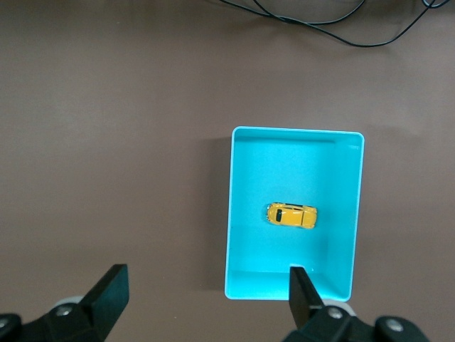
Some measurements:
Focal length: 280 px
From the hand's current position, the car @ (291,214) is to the right.
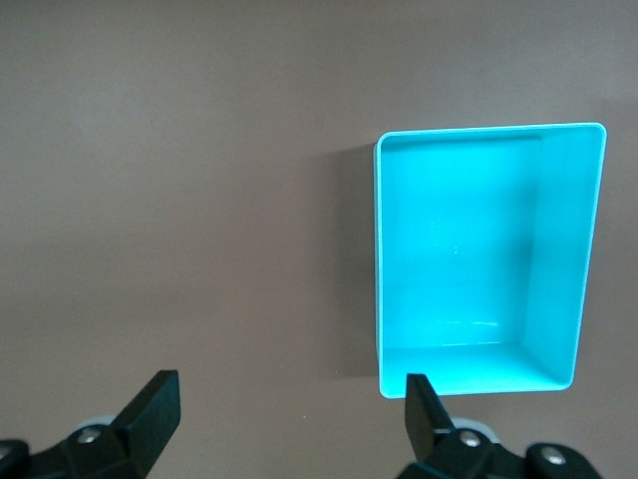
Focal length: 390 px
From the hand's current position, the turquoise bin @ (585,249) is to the right.
